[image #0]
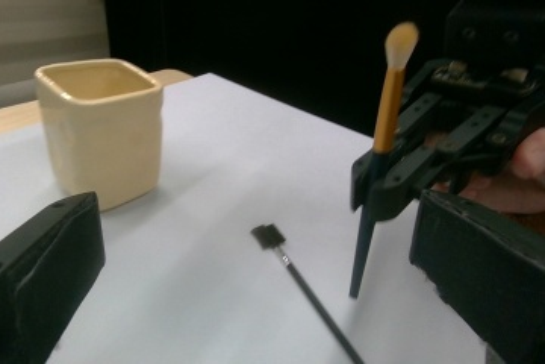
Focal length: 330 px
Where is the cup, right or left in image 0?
Left
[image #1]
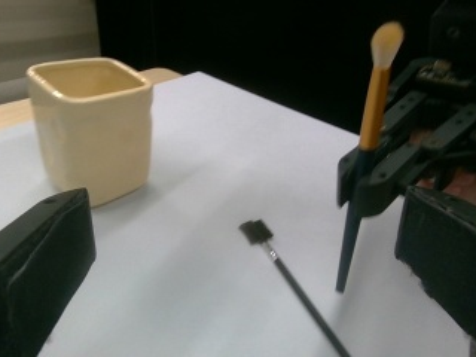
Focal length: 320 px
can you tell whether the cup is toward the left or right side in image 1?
Left
